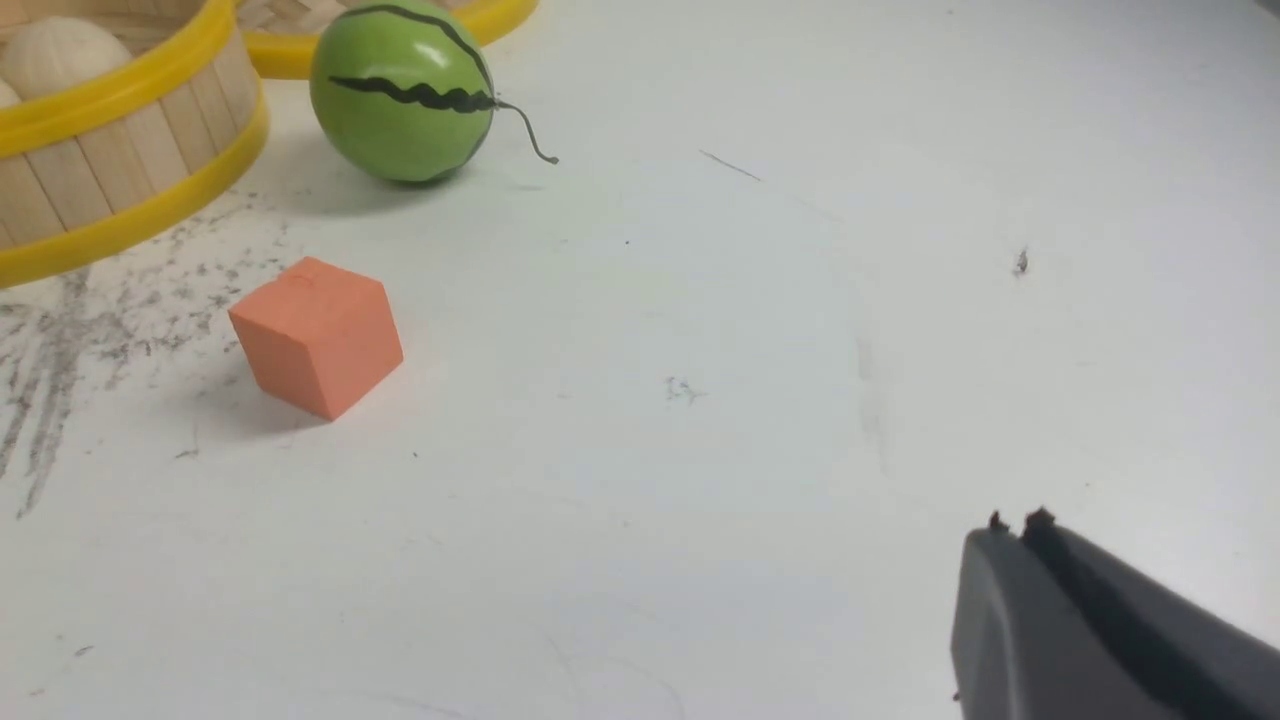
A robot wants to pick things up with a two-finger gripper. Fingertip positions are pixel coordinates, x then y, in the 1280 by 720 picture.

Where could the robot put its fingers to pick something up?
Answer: [[247, 421], [399, 302]]

